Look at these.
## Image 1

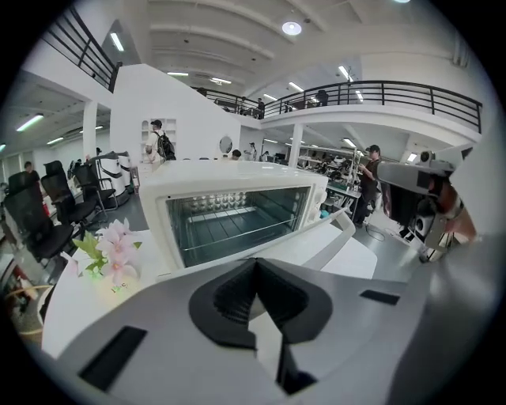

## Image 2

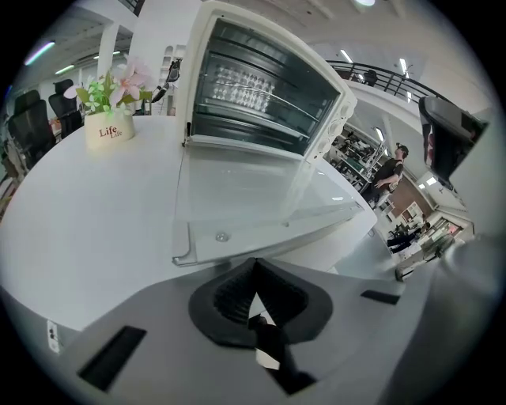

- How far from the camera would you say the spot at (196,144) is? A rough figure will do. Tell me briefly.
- Maybe 0.2 metres.
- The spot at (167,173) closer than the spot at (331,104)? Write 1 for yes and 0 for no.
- 1
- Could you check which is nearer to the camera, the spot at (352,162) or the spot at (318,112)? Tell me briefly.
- Looks like the spot at (318,112).
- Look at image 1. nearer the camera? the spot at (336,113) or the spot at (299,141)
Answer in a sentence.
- The spot at (336,113) is closer to the camera.
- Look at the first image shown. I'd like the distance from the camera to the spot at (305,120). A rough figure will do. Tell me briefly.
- About 3.3 metres.
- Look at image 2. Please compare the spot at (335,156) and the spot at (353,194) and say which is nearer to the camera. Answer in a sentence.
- It's the spot at (353,194).
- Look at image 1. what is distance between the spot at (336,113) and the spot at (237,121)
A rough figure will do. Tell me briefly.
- 3.1 metres or so.
